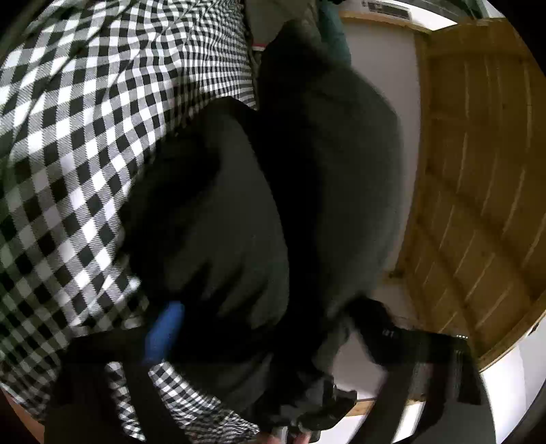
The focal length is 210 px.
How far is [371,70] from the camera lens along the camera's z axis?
84.1 cm

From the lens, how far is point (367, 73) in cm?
85.9

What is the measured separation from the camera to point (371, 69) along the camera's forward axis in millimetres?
839
